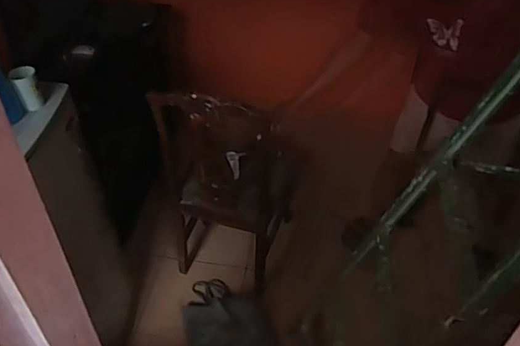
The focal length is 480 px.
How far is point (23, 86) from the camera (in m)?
1.213
